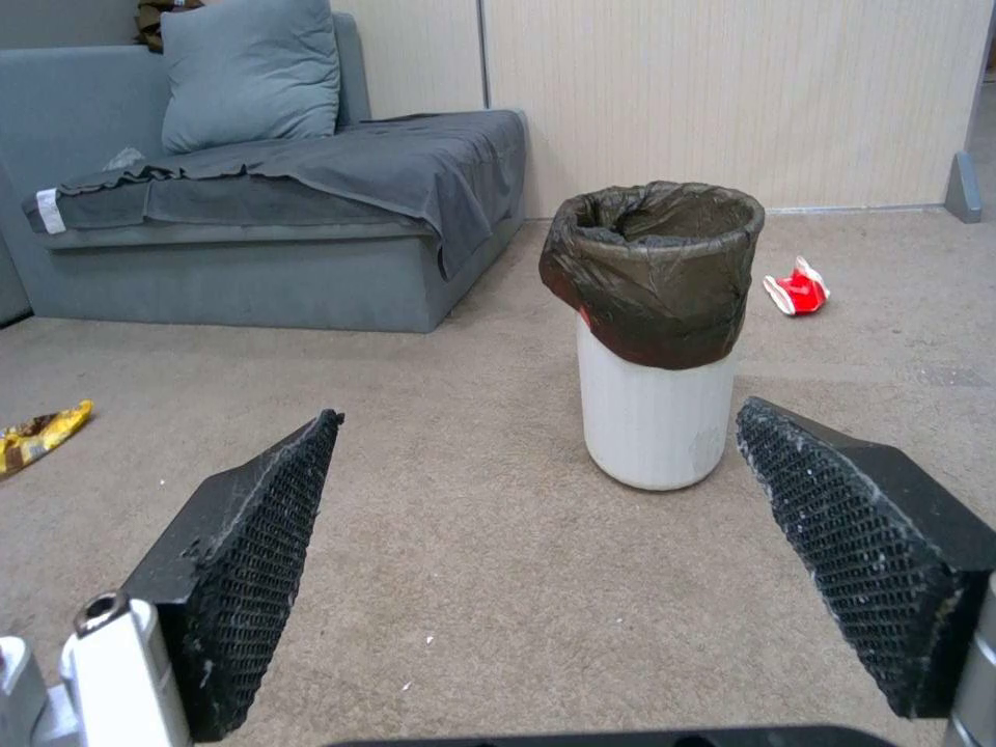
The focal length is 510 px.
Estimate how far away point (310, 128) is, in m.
1.51
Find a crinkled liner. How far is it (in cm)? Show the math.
Position in the image: (652, 260)
Endpoints: (545, 246), (747, 289)
Size in pixels = sqrt((747 - 545)^2 + (289 - 246)^2) = 207 px
Physical size: about 24.0 cm
Distance from the camera = focal length * physical size / size in pixels = 510 * 24.0 / 207 = 59.1 cm
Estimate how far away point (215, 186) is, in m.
1.13
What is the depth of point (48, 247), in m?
1.38
